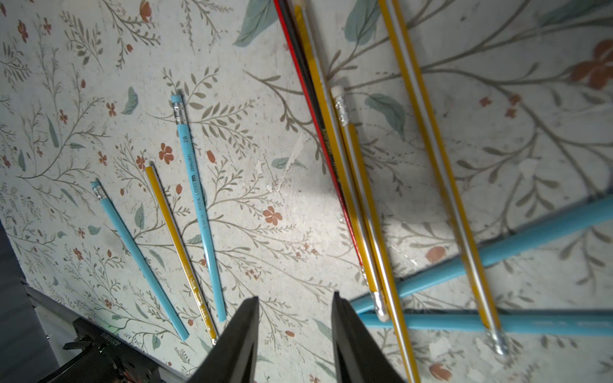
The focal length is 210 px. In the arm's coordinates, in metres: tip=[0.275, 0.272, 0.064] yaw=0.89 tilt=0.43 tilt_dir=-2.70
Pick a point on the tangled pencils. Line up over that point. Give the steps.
Tangled pencils: at (362, 212)
Going straight down, the gripper lands at: (330, 246)
Offset right in the image: about 0.019 m
Offset up in the image: about 0.029 m
Image right, in the arm's axes = (cos(yaw), sin(yaw)) = (cos(0.89), sin(0.89)) = (0.629, 0.777)
Image up, in the arm's axes = (-sin(yaw), cos(yaw)) = (-0.777, 0.629)
Move = offset right * image right + offset up * image up = 0.019 * (0.629, 0.777) + 0.029 * (-0.777, 0.629) = (-0.011, 0.033) m
Target = tip + move = (0.275, 0.272) + (-0.011, 0.033) = (0.264, 0.305) m
Length of the move = sqrt((-0.011)^2 + 0.033^2) = 0.035 m
Lined up before the move (within 0.02 m)? 0.035 >= 0.02, so no
